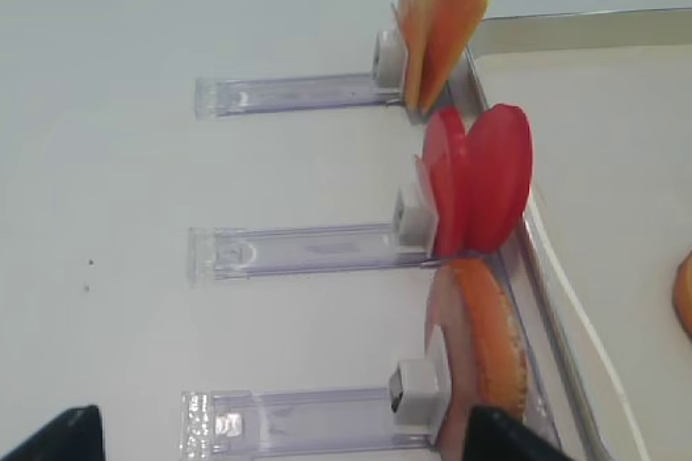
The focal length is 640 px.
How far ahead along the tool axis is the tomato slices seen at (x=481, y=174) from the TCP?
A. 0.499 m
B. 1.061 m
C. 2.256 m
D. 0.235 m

D.

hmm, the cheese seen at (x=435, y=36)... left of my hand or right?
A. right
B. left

A.

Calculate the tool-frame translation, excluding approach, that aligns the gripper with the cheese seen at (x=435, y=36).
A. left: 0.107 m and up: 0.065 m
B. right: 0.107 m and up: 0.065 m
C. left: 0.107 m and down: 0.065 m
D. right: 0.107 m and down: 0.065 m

B.

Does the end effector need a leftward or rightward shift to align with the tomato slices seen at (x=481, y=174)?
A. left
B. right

B.

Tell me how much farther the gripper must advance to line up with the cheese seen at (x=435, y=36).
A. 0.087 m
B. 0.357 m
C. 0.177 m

B.

